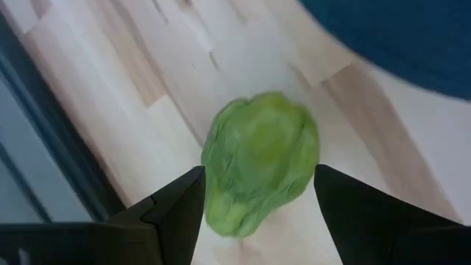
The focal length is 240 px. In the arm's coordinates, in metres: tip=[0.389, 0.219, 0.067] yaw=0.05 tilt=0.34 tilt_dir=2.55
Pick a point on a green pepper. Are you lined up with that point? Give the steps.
Green pepper: pixel (259, 157)
Spot straight below the gripper: (264, 168)
Gap right in the picture ≈ -0.003 m
Gap up in the picture ≈ 0.005 m
Picture right, in the arm's axes = (cos(yaw), sin(yaw)) = (cos(0.05), sin(0.05)) = (0.999, 0.050)
Picture up, in the arm's axes = (-sin(yaw), cos(yaw)) = (-0.050, 0.999)
Move = gap right · picture right + gap up · picture up = -0.003 · (0.999, 0.050) + 0.005 · (-0.050, 0.999) = (-0.003, 0.005) m
Target = tip + move = (0.389, 0.219) + (-0.003, 0.005) = (0.386, 0.224) m
Length of the move = √((-0.003)² + 0.005²) = 0.006 m
Lined up (within 0.02 m)? 0.006 < 0.02, so yes
